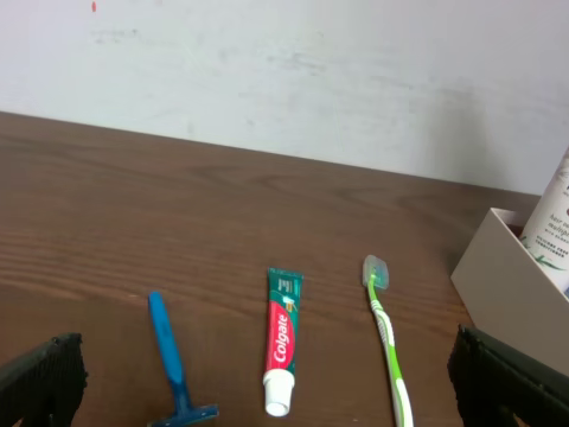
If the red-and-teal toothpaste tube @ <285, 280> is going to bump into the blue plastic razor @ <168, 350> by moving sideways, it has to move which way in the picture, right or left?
left
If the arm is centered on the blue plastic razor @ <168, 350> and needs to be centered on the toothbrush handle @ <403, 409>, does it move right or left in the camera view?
right
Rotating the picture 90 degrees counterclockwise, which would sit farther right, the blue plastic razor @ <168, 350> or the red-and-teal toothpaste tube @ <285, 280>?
the blue plastic razor
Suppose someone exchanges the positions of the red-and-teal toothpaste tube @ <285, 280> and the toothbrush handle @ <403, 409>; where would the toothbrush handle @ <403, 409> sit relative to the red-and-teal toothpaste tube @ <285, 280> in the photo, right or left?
left
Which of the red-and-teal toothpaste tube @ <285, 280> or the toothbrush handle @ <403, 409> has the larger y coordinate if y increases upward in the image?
the red-and-teal toothpaste tube
